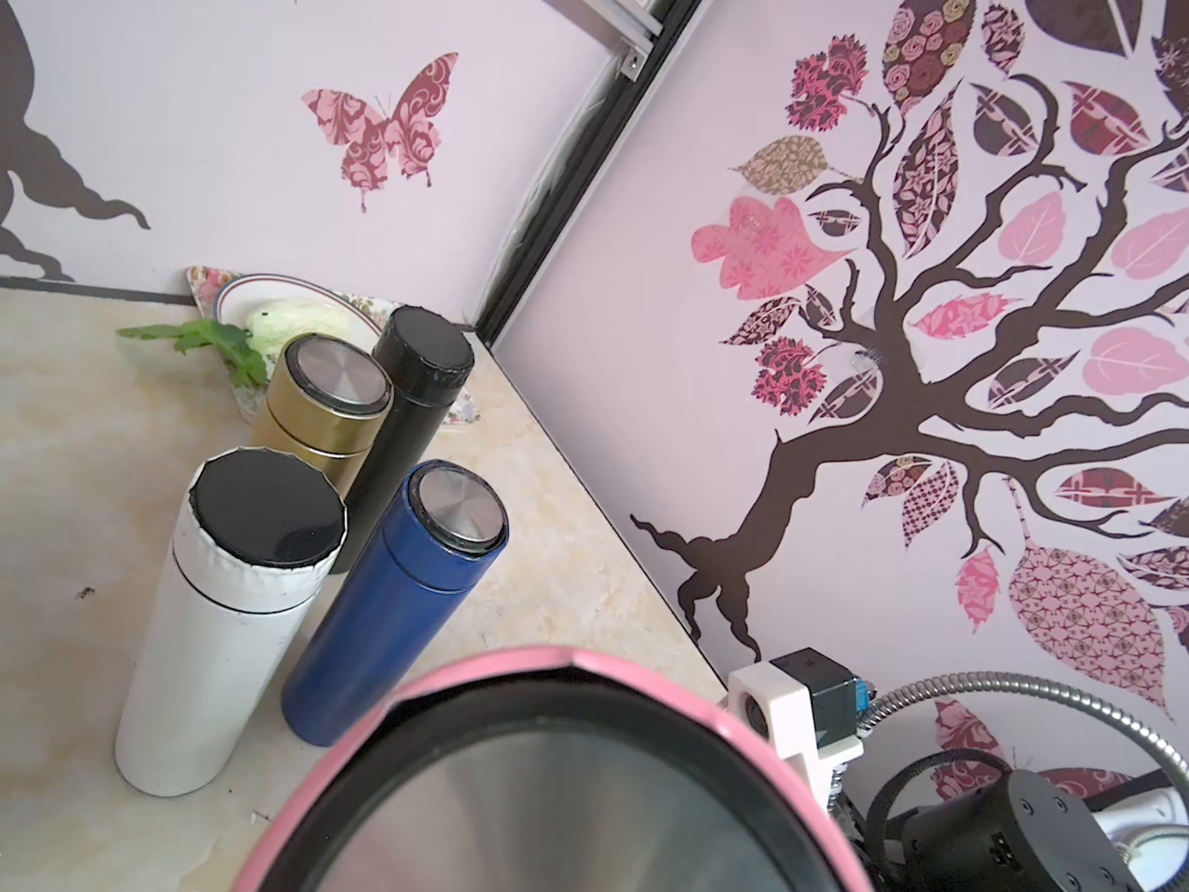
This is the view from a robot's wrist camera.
**Tell me how wide the thermos cap seen at (453, 502) is. A rough figure will do.**
2 inches or so.

**From where this photo was taken, how far away is the thermos cap seen at (453, 502)? A rough figure will do.**
The thermos cap seen at (453, 502) sits about 12 inches away.

**Range to the dark lid seen at (270, 509)? A rough figure will do.**
About 10 inches from the camera.

